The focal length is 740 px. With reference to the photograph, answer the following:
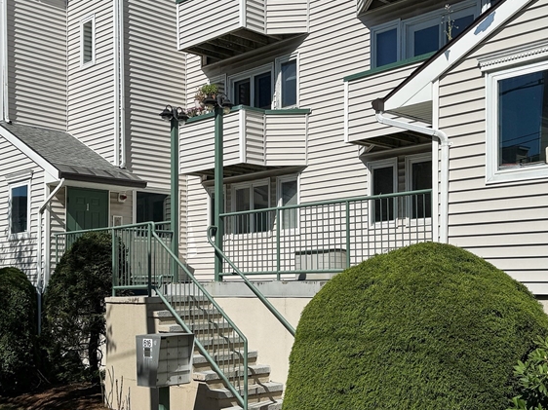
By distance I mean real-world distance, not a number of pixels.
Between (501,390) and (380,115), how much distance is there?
5.06 meters

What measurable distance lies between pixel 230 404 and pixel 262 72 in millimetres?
9460

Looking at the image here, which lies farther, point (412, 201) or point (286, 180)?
point (286, 180)

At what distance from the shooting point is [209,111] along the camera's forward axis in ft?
54.7

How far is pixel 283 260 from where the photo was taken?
541 inches

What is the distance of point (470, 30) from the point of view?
29.0ft

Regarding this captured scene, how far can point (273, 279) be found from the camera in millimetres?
12239

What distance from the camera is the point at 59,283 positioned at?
13714 mm

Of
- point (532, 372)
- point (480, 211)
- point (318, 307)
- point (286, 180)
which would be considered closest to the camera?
point (532, 372)

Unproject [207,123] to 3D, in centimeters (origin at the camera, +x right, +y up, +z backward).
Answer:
(-148, 183, -1650)

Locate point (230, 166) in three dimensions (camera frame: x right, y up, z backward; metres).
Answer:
(-0.93, 0.84, -15.89)

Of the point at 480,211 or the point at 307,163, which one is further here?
the point at 307,163

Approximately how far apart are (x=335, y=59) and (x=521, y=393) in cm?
1053

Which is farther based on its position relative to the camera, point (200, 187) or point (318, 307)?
point (200, 187)

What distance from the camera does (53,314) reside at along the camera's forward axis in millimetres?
13599

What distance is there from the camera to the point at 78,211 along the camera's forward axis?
17.5m

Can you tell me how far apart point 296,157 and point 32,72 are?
844 centimetres

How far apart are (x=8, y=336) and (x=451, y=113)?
887cm

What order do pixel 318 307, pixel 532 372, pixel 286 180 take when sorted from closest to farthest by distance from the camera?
pixel 532 372
pixel 318 307
pixel 286 180

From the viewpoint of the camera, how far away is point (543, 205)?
8131 millimetres

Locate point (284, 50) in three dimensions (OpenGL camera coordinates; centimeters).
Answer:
(24, 352, -1673)

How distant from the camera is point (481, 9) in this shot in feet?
42.7

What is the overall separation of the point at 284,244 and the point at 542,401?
8.40m
